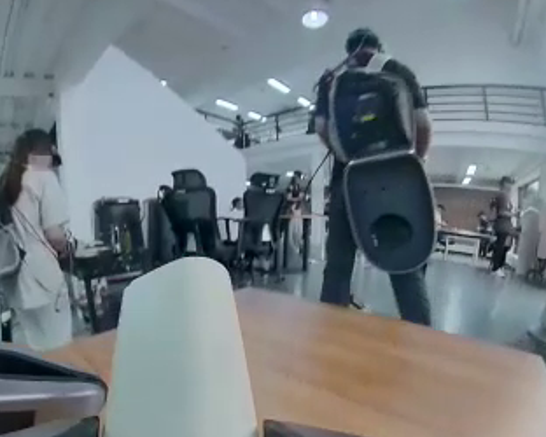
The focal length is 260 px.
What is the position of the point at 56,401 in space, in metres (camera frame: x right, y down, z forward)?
(-0.106, 0.089, 0.081)

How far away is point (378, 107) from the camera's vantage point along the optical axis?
1.172 meters

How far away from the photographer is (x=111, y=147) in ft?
9.881

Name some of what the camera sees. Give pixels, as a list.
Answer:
- pale tube (172,397)

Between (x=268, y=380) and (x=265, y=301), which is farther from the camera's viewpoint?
(x=265, y=301)

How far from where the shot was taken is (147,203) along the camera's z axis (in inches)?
138.52

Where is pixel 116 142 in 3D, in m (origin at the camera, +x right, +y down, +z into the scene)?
(-1.925, -1.101, 3.097)

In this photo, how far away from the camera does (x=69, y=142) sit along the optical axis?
244.0 centimetres

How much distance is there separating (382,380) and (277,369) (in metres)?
0.207

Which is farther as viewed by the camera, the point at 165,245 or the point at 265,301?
the point at 165,245

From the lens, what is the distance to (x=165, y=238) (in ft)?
11.584

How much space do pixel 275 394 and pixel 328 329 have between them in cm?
32.8

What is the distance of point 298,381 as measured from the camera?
43.0 cm

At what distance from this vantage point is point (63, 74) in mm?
2308

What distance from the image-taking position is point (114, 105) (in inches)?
121.78

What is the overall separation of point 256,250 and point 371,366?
2.272 meters

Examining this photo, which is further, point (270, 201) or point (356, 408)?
point (270, 201)

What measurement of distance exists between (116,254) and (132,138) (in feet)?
8.188
